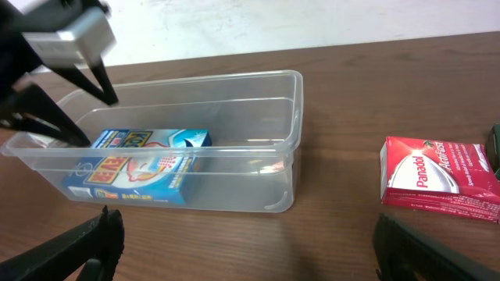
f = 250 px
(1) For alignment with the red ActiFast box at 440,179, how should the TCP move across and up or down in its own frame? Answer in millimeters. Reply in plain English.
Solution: In the end effector's frame, pointing the fingers straight at the red ActiFast box at 440,179 calls for a shift of 166mm right and 51mm down.
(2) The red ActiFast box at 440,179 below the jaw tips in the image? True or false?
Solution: False.
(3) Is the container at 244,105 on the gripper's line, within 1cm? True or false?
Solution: False.
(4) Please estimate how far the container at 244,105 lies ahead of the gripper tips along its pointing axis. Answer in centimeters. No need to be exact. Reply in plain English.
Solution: Only counting the approach direction, the container at 244,105 is forward of the fingertip plane by 23cm.
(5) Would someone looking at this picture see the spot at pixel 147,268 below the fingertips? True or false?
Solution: True.
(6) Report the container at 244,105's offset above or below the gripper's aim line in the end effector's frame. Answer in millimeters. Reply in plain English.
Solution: The up/down move of the end effector in its own frame that lines it up with the container at 244,105 is 22mm down.
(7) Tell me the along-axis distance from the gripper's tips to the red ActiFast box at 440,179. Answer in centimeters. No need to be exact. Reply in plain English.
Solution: The red ActiFast box at 440,179 lies ahead of the gripper tips, along the gripper axis, by 11cm.
